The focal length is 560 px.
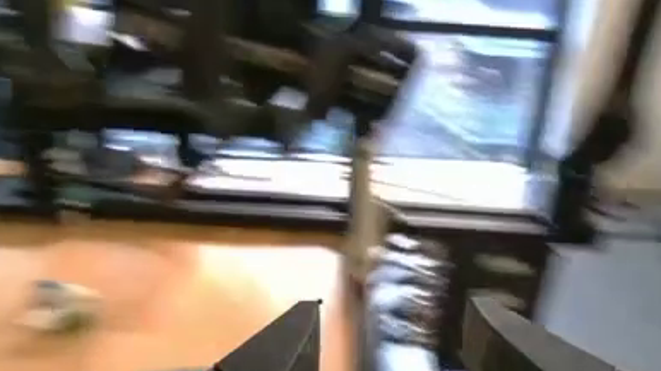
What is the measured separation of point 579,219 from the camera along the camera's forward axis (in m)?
0.615

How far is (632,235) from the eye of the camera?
9.486 ft

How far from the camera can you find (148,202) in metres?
0.622

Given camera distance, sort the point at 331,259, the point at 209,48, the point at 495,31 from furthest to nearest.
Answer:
the point at 495,31 > the point at 331,259 > the point at 209,48

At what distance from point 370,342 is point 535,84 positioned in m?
3.211

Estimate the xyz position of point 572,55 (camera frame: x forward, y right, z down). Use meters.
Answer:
(3.049, 1.310, -0.700)

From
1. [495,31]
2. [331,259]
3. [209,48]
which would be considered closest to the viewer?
[209,48]

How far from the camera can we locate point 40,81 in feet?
1.876

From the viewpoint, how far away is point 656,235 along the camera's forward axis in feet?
9.464

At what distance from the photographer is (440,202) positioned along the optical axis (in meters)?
0.676

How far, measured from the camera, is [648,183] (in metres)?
3.102

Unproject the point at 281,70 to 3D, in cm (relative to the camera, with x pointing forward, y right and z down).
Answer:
(32.5, -2.8, -6.5)

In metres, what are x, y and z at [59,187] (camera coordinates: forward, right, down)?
(0.625, -0.307, 0.003)

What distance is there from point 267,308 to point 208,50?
0.248m

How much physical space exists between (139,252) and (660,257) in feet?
9.033

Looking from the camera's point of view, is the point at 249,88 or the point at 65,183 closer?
the point at 249,88

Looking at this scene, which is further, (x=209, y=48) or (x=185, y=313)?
(x=185, y=313)

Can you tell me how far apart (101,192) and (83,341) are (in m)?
0.251

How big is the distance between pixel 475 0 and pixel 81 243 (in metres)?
3.042

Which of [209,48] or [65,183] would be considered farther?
[65,183]

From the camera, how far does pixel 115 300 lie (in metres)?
0.477

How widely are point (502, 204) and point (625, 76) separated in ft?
0.647

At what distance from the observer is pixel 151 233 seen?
599 millimetres
